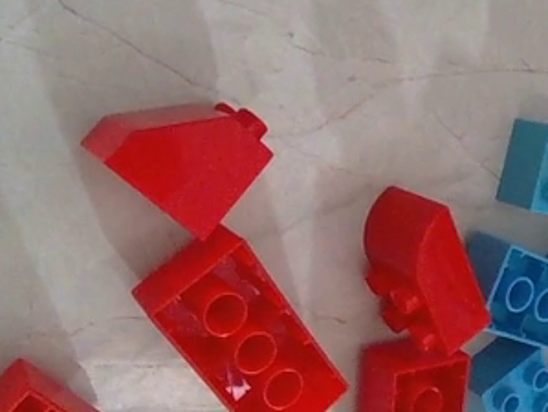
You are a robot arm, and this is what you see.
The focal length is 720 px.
The spot at (253, 394) is at a depth of 8.3 in.
The spot at (46, 10) is at a depth of 7.4 in.
The spot at (202, 339) is at a depth of 7.9 in.
The spot at (233, 130) is at a depth of 7.1 in.
The spot at (393, 184) is at a depth of 9.5 in.
The spot at (352, 129) is at a depth of 9.1 in.
The camera's distance to the spot at (55, 262) comes out to 8.0 in.
The straight-line distance between the spot at (55, 262) and the spot at (352, 129) is 3.8 in.
